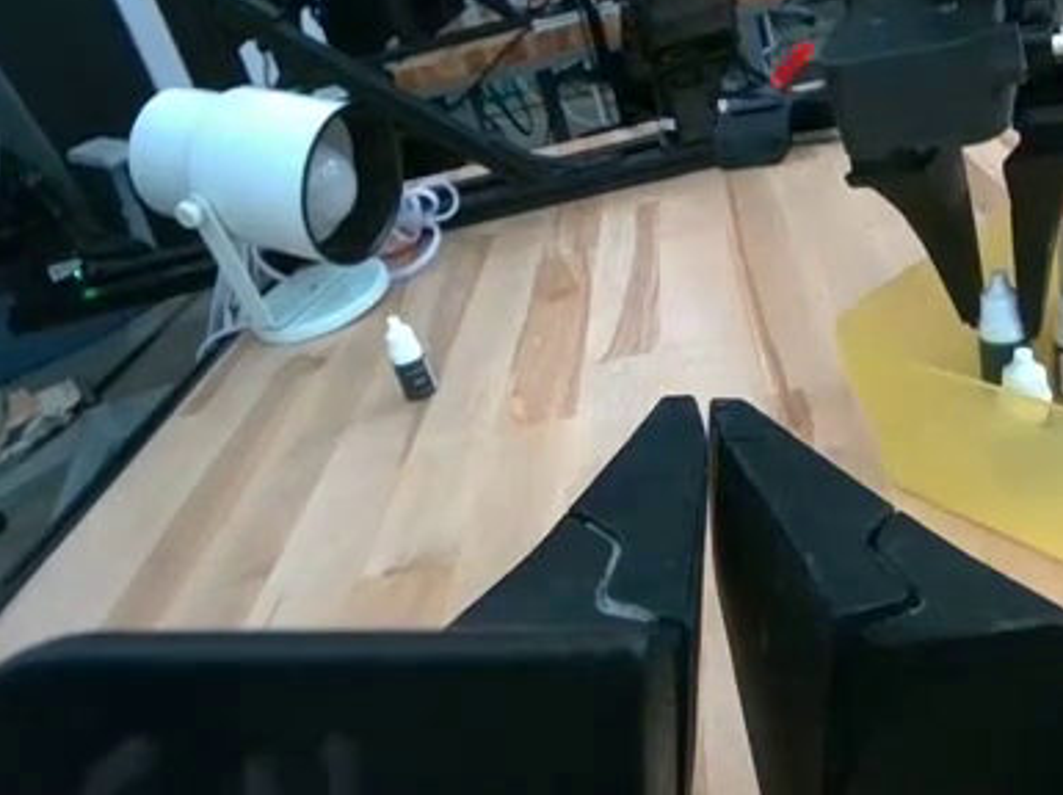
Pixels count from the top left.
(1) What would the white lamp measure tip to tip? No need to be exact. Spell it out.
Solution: Eighteen centimetres
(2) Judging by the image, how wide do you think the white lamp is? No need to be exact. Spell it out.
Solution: Twelve centimetres
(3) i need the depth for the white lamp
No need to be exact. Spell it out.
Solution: Fifty-five centimetres
